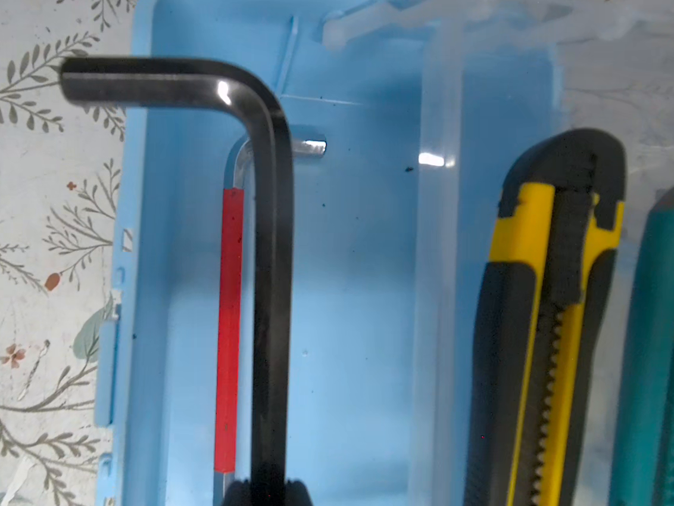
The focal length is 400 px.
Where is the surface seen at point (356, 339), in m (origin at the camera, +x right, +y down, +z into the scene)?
(0.008, 0.042, 0.210)

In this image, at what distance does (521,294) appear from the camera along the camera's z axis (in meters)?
0.134

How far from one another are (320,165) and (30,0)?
0.538 feet

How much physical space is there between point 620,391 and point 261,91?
157mm

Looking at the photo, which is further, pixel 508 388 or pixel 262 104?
pixel 508 388

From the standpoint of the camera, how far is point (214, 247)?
194 mm

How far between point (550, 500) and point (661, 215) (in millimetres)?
98

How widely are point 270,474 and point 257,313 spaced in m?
0.032

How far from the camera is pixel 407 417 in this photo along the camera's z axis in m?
0.214

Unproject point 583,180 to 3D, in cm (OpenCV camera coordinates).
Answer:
(7.6, -2.1, 14.3)

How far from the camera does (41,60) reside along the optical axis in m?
0.181

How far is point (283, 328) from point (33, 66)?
0.197 m

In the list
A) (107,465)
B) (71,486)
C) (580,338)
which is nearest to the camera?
(107,465)

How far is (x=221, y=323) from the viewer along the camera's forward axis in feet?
0.612

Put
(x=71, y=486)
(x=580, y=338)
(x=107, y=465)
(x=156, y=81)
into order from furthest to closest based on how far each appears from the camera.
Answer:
(x=71, y=486), (x=580, y=338), (x=107, y=465), (x=156, y=81)

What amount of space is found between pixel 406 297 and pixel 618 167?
10.1cm

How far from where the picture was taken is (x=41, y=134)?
178 millimetres

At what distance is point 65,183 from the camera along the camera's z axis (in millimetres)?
179

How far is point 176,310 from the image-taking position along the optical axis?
0.606 feet

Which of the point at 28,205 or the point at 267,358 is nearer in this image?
the point at 267,358

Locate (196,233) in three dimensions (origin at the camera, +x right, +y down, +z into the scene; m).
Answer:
(-0.071, -0.009, 0.192)

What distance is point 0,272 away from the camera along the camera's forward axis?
0.167 m

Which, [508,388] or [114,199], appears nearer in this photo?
[508,388]
